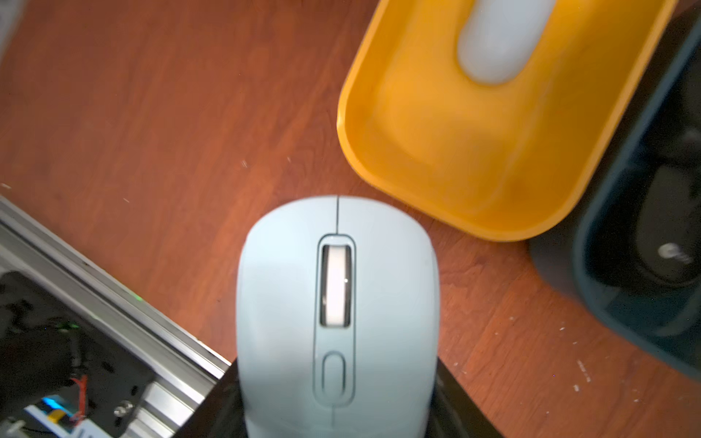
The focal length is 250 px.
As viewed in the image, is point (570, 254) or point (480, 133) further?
point (480, 133)

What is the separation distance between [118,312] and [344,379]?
12.25 inches

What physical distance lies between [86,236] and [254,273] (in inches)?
12.16

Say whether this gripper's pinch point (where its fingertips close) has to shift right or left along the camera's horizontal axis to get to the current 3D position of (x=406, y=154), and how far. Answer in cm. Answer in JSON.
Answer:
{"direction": "right", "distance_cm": 5.7}

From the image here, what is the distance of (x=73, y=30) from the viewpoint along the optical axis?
0.846 ft

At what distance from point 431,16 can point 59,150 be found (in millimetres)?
395

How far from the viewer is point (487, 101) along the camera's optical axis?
216mm

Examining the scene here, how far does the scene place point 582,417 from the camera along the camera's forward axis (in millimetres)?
214

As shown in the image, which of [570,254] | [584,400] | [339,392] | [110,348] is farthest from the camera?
[110,348]

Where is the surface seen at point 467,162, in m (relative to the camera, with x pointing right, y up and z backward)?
(0.111, 0.045, -0.217)

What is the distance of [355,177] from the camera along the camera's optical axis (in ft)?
0.761

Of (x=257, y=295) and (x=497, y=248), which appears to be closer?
(x=257, y=295)

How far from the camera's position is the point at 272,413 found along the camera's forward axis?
63 mm

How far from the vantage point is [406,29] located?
22.2cm

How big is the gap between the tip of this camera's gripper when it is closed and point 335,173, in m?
0.165

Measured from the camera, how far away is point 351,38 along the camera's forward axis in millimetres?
233

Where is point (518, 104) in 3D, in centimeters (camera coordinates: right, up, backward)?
(15.3, 9.2, -21.3)

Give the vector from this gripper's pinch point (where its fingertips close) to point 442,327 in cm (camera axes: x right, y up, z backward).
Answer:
(9.1, -4.3, -12.9)

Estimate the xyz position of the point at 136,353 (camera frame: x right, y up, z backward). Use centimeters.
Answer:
(-21.0, -13.0, -24.9)

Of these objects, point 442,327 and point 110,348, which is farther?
point 110,348

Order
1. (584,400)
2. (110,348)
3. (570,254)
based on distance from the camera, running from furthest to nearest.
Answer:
(110,348)
(584,400)
(570,254)

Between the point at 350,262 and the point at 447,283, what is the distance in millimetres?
190

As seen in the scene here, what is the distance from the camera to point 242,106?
243mm

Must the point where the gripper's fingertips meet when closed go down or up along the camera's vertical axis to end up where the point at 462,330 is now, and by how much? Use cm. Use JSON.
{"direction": "down", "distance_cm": 4.5}

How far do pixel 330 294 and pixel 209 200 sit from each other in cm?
22.7

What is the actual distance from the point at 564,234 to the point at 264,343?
0.632 feet

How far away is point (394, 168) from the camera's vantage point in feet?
0.729
